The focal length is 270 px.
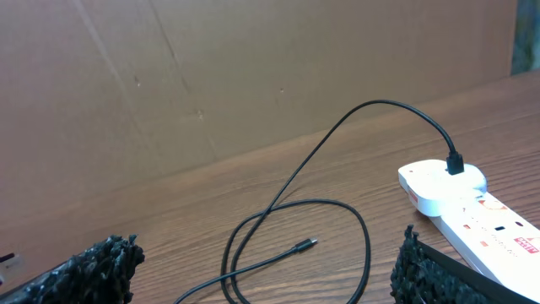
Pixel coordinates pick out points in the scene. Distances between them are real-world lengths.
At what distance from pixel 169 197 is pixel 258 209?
0.235 m

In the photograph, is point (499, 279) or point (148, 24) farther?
point (148, 24)

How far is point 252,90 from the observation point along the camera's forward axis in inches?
23.61

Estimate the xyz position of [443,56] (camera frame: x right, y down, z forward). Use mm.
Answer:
(369, -198, 568)

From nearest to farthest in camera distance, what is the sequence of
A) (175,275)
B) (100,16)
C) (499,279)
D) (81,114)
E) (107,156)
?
(499,279) → (175,275) → (100,16) → (81,114) → (107,156)

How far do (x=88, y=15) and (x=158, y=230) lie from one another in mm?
444

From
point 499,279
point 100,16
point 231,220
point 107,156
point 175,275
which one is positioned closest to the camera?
point 499,279

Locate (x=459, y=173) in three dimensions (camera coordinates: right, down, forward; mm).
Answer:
(197, 23, 279)

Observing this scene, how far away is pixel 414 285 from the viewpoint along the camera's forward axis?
85 mm

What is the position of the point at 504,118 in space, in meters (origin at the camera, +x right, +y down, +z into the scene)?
(0.389, -0.053, 0.445)

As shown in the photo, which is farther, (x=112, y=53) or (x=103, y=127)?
(x=103, y=127)

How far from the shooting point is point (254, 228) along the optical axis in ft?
1.292

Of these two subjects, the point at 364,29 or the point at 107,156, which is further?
the point at 107,156

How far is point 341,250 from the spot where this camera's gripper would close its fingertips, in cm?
25.2

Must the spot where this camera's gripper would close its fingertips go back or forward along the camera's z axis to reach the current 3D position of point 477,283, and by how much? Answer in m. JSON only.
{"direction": "back", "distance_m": 0.032}

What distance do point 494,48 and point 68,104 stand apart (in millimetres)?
928

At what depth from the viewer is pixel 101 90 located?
1.973ft

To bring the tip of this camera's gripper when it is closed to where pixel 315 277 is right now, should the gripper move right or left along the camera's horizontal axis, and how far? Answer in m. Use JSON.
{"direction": "right", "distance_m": 0.053}

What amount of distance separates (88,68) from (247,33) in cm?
35.1

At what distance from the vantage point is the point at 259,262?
340mm

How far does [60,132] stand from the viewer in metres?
0.641

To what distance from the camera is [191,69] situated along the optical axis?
0.582 metres

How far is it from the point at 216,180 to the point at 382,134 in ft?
1.127

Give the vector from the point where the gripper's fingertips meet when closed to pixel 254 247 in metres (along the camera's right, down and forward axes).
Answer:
(-0.017, 0.094, 0.269)

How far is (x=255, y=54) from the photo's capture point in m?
0.568

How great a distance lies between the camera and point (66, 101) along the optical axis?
611 mm

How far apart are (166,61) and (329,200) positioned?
0.437m
